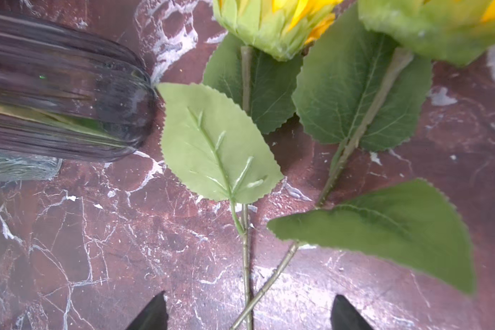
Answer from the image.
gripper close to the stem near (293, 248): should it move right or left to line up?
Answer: right
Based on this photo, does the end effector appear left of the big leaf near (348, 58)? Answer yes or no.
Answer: yes
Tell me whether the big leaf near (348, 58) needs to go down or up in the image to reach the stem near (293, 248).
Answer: down
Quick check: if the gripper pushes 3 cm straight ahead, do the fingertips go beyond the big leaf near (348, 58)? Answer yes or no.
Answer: no
